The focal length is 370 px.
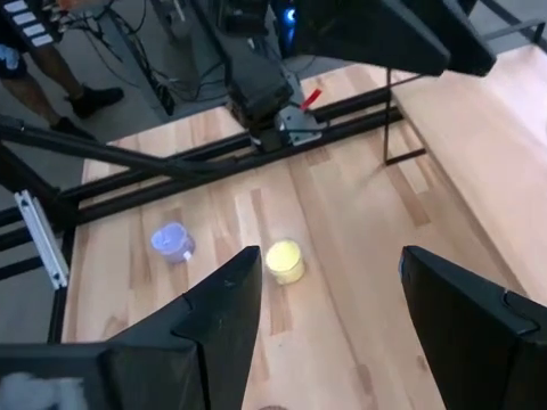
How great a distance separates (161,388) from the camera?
0.148ft

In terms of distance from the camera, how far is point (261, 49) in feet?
1.685

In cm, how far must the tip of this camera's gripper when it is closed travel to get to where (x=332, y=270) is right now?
39.9

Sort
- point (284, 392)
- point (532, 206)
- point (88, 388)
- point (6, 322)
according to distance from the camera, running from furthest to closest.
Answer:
point (6, 322), point (284, 392), point (532, 206), point (88, 388)

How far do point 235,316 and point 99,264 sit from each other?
1.908 feet

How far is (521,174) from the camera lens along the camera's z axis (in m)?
0.346

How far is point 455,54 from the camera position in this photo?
0.191 metres

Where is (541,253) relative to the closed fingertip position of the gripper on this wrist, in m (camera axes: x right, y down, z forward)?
(0.212, 0.024, 0.191)

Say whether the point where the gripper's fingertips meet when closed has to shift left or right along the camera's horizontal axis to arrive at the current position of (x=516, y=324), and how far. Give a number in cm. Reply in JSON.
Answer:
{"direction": "right", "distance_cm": 2.2}

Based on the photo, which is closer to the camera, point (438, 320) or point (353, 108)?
point (438, 320)

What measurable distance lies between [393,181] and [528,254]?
26.6 cm

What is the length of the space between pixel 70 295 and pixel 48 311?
5.7cm

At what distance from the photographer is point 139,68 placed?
1.558m

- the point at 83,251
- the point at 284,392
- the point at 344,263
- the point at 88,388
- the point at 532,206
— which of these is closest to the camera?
the point at 88,388

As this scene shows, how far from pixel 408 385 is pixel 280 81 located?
41.9cm

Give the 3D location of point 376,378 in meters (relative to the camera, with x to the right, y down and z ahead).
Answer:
(0.117, 0.196, 0.409)

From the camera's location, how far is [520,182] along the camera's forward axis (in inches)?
13.45

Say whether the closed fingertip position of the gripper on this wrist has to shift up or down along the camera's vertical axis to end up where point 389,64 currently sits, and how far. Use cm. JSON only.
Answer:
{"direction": "up", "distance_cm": 8.7}

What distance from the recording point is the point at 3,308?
1.634m

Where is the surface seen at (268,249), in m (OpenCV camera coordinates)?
(-0.006, 0.064, 0.538)

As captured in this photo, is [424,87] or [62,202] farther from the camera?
[62,202]

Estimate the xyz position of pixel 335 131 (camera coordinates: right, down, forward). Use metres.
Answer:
(0.106, -0.124, 0.621)

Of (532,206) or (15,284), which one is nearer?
(532,206)

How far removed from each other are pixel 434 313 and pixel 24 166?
609 mm

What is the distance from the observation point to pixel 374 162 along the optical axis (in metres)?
0.582

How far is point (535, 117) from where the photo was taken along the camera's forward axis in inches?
14.96

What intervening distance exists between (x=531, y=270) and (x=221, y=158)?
0.493m
